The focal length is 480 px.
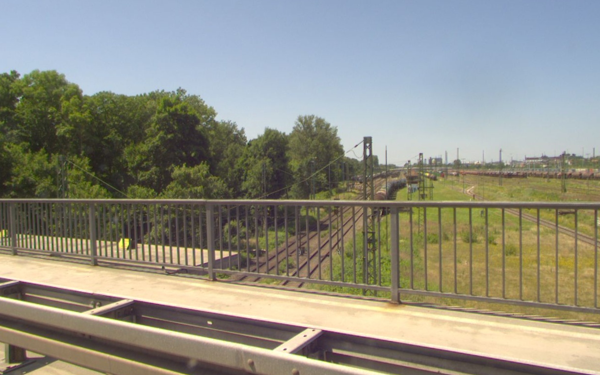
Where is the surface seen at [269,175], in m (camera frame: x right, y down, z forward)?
(-4.91, -1.81, 76.43)

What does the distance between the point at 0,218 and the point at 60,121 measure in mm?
64342

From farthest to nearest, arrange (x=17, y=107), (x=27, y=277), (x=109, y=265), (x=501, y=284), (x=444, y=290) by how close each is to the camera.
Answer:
(x=17, y=107) > (x=501, y=284) > (x=444, y=290) > (x=109, y=265) > (x=27, y=277)

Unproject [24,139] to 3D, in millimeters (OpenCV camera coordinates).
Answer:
(-34677, -5770, 58304)

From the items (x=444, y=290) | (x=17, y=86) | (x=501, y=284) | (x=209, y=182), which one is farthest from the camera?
(x=17, y=86)

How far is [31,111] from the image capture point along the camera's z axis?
2316 inches

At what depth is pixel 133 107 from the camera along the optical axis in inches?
2923

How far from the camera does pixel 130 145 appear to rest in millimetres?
70921

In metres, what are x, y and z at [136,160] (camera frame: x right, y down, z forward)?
(-22.87, -3.60, 65.80)

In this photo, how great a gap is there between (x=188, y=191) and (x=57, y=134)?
28.2 m

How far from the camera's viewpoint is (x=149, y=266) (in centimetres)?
700

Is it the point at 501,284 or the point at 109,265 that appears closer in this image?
the point at 109,265

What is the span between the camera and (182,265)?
6.42 metres

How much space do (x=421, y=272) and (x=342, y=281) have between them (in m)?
6.91

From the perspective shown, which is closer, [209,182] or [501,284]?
[501,284]

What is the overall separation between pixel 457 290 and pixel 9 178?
4307cm

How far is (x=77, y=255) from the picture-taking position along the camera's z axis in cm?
738

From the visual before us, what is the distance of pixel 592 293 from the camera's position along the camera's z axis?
1467 inches

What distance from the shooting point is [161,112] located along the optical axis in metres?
68.1

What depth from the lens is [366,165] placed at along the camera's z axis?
23.8 meters

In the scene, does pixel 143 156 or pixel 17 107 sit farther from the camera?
pixel 17 107

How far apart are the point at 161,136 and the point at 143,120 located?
1040 centimetres

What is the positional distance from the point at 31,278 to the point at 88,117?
60062 millimetres
